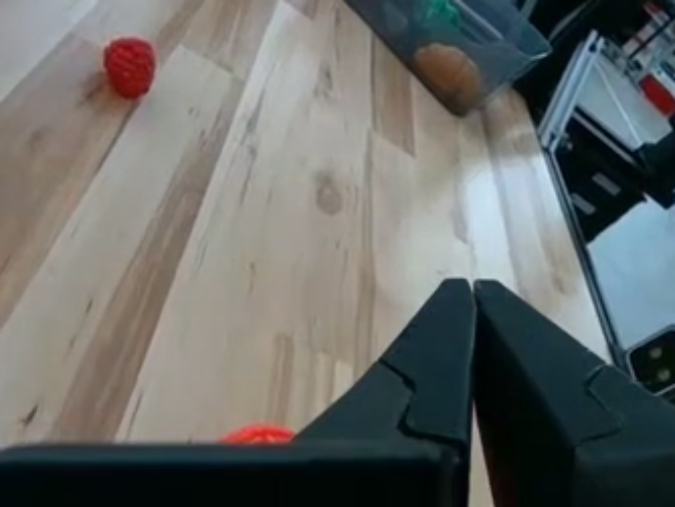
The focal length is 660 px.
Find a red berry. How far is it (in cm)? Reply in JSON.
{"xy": [128, 53], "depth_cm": 30.5}
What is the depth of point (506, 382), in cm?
8.0
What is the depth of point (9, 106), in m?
0.260
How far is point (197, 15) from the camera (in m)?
0.406
